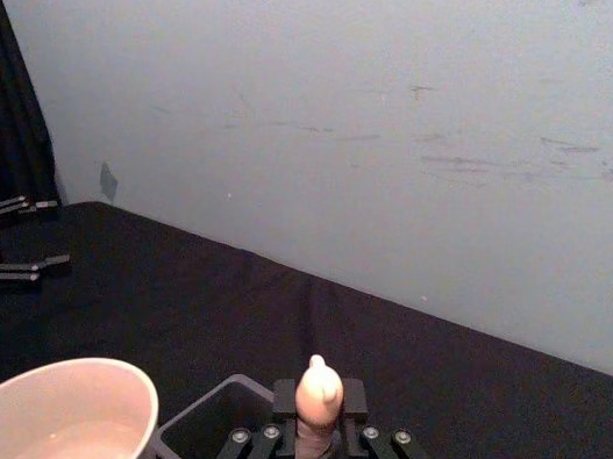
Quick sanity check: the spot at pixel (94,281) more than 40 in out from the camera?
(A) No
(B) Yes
A

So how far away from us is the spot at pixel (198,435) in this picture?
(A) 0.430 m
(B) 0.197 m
B

